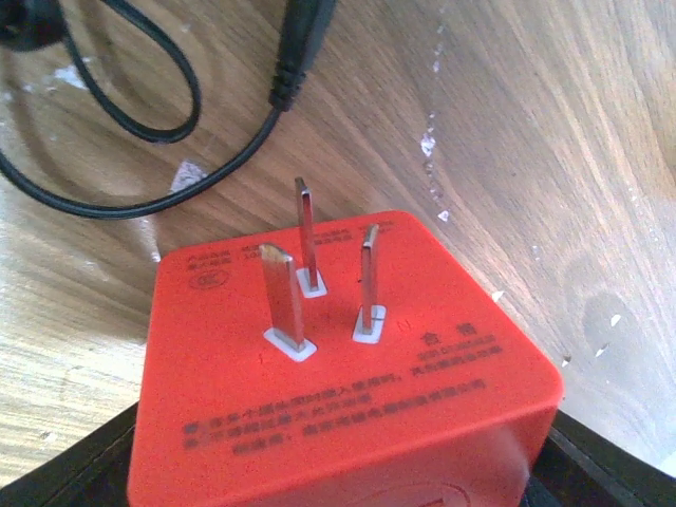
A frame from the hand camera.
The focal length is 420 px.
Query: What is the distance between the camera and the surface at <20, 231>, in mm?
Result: roughly 78mm
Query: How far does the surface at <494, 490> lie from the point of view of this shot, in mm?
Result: roughly 74mm
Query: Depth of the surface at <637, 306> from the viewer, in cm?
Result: roughly 20.8cm
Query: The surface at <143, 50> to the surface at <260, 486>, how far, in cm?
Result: roughly 7.2cm
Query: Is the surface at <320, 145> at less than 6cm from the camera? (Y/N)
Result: N
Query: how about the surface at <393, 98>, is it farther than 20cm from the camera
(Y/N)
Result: N
